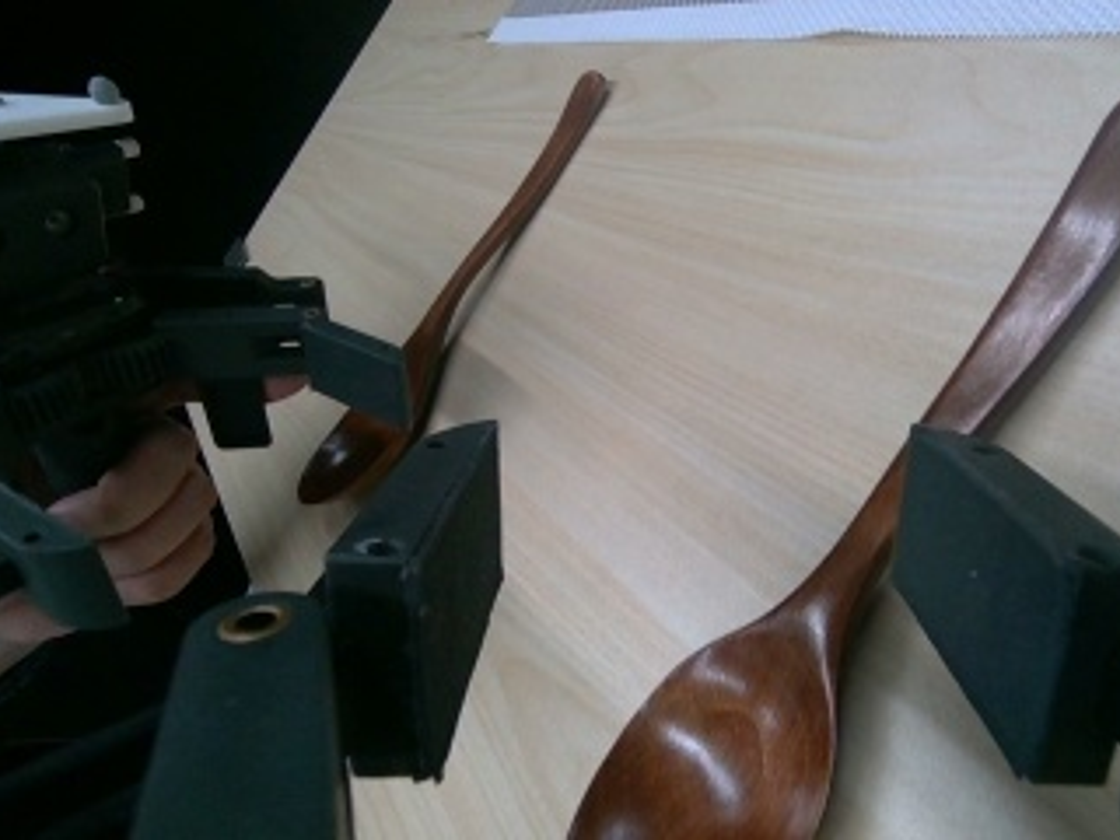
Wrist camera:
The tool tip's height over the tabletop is 52 mm.
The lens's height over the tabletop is 135 mm.
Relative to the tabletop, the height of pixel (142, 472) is 66 mm.
